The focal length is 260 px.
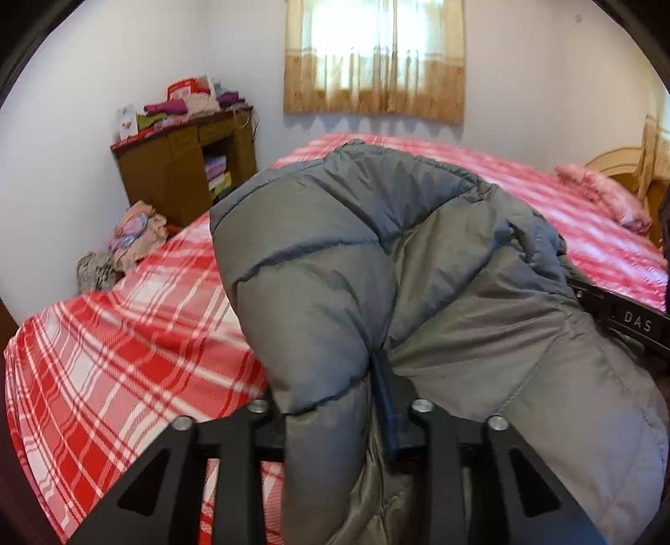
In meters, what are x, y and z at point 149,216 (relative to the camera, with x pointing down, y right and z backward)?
(-0.453, -1.196, -1.282)

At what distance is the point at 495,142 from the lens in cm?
164.2

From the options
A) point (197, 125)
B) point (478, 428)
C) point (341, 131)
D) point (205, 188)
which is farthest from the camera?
point (341, 131)

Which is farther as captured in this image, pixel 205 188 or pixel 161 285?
pixel 205 188

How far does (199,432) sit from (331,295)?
0.073 metres

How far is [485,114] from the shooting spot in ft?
4.952

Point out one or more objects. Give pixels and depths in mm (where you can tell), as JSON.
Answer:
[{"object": "large grey puffer jacket", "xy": [419, 260]}, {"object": "brown cabinet", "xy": [180, 167], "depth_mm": 1239}, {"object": "red plaid bed", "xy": [125, 344], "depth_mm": 202}, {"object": "pink pillow", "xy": [602, 196]}]

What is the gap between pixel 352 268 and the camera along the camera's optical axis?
0.388ft

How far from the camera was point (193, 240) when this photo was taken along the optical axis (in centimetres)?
36.1

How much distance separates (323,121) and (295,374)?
7.563 ft

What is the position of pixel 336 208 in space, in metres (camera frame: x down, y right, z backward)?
(-0.042, -0.001, -0.133)

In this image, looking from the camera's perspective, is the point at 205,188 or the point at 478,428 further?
the point at 205,188

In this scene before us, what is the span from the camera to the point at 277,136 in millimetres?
2006

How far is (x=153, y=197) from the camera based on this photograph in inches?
50.54

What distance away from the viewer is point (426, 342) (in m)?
0.124

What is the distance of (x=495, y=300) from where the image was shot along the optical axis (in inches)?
5.01

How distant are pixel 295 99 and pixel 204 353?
2.230m
